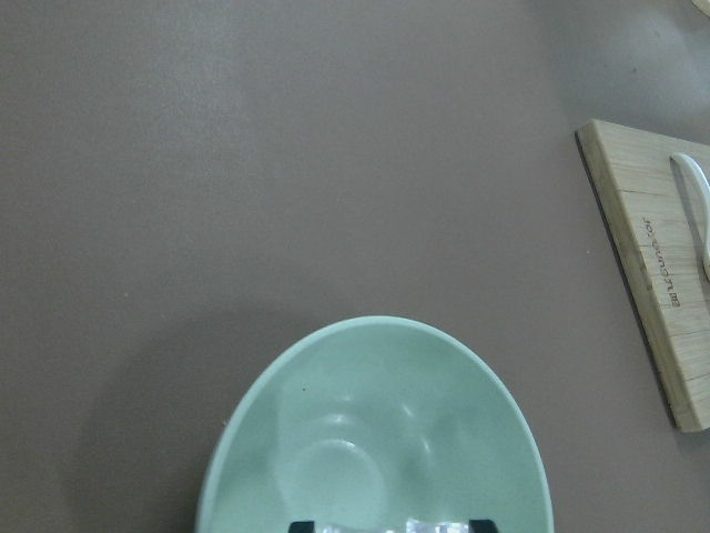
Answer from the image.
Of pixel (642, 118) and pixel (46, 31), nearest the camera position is pixel (46, 31).
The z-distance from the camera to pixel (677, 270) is 39 centimeters.
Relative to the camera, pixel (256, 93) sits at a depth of 26 centimeters.
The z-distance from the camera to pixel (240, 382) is 21 centimeters.
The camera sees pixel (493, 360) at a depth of 29 centimeters.
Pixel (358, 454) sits 22 centimeters from the camera.
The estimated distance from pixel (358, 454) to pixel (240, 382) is 6 centimeters.
